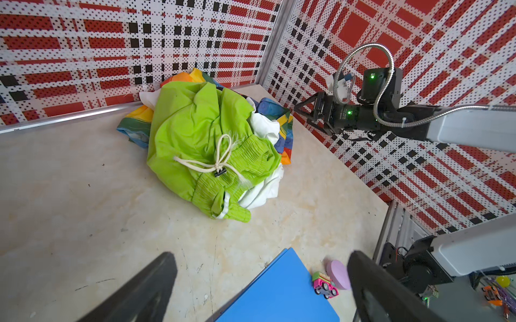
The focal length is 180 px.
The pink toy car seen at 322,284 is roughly 0.040 m across.
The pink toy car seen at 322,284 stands 0.031 m high.
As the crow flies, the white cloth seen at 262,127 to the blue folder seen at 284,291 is 0.321 m.
